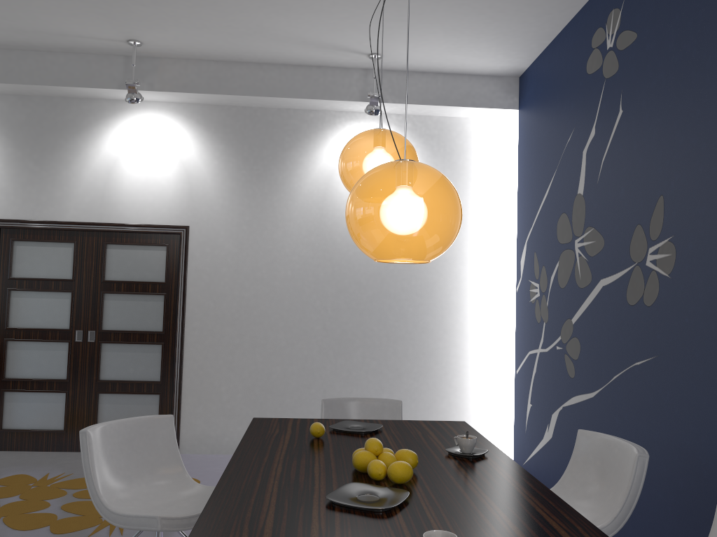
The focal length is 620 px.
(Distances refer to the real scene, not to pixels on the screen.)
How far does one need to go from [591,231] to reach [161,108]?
393 cm

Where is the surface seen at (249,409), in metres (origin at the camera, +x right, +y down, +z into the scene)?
(-0.99, 1.28, 5.63)

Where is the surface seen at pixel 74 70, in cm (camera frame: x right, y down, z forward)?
(-247, -173, 540)

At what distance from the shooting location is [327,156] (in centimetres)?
581

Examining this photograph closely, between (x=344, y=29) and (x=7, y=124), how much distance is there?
3234mm

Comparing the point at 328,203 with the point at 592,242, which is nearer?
the point at 592,242

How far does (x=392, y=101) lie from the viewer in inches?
219

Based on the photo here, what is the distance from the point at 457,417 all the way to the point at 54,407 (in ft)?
12.0

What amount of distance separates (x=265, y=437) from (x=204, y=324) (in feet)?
9.95

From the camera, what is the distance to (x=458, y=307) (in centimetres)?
581

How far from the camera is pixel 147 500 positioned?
9.29 feet

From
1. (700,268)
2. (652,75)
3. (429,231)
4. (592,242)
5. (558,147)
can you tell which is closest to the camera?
(429,231)

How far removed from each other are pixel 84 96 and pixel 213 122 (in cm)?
117

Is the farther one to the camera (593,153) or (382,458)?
(593,153)

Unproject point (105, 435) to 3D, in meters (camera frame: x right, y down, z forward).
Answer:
(-1.17, 0.77, 2.86)

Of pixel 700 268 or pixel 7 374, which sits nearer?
pixel 700 268

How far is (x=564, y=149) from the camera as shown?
4560mm

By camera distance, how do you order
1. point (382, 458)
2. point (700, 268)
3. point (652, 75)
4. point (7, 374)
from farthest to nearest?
point (7, 374), point (652, 75), point (700, 268), point (382, 458)

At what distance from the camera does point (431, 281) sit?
229 inches

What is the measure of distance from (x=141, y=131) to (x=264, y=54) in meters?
1.38

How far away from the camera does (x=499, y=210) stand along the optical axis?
5.89 m

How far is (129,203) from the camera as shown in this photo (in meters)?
5.66

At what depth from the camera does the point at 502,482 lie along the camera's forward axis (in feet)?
7.16
